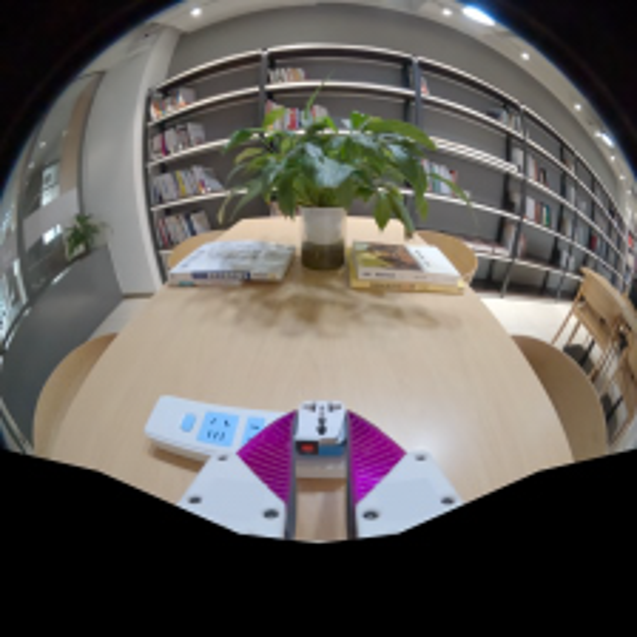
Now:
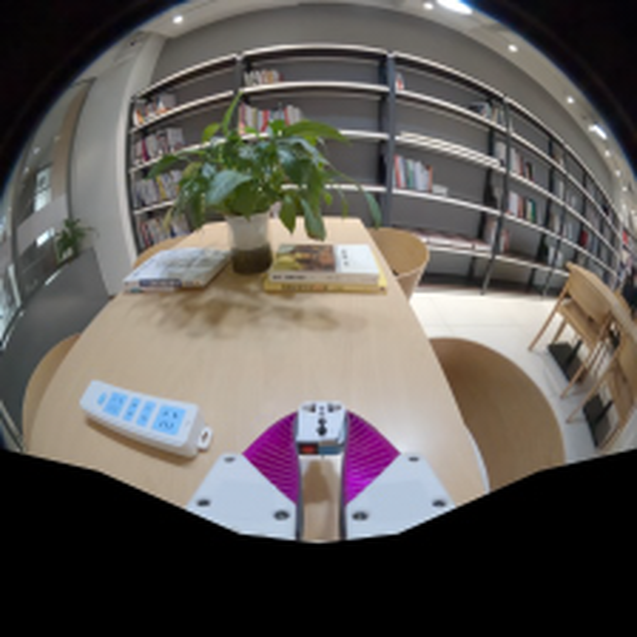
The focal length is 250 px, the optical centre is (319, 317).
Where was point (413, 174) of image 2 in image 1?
[438, 178]
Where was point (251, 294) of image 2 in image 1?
[338, 291]
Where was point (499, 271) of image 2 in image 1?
[516, 274]
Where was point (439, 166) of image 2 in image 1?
[462, 171]
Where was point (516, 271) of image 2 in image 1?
[531, 274]
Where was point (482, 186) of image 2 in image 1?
[500, 191]
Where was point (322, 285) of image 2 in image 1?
[409, 284]
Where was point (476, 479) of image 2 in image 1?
[563, 444]
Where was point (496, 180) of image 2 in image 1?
[513, 186]
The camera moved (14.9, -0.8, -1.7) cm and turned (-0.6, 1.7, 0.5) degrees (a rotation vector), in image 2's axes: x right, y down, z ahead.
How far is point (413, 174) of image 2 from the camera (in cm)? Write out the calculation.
Match in image 1: (438, 178)
Lens distortion: too large to triangulate
Depth ~ 158.0 cm
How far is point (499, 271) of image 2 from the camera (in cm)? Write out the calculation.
Match in image 1: (516, 274)
Lens distortion: too large to triangulate
Depth ~ 216.7 cm
